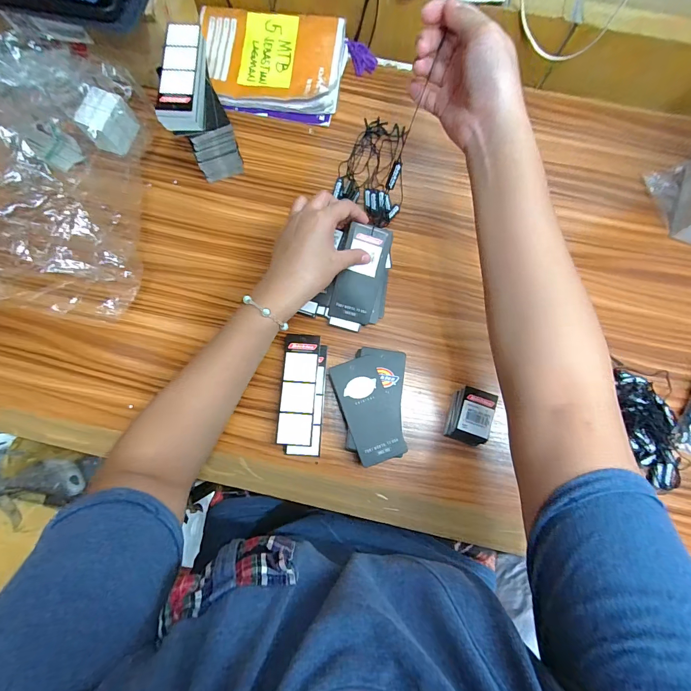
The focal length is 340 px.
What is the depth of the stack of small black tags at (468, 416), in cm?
38.0
